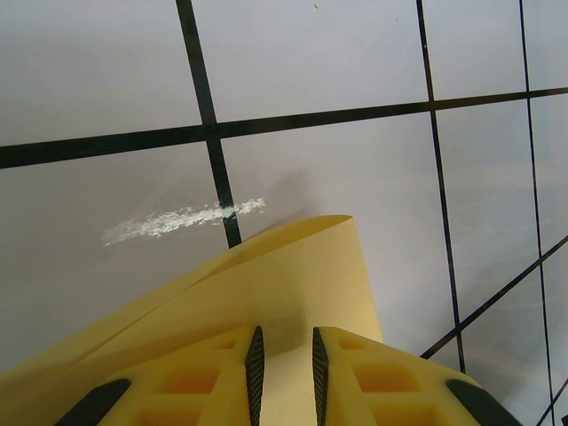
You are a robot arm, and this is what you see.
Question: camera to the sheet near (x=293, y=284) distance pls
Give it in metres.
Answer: Approximately 0.101m

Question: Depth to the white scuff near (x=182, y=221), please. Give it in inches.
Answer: Approximately 3.3in

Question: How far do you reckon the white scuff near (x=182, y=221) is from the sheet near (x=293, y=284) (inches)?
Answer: Approximately 1.4in

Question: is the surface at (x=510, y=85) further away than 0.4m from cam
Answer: No

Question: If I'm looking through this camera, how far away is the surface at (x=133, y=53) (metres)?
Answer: Approximately 0.077m

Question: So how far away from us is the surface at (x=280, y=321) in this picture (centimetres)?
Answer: Approximately 9.9cm

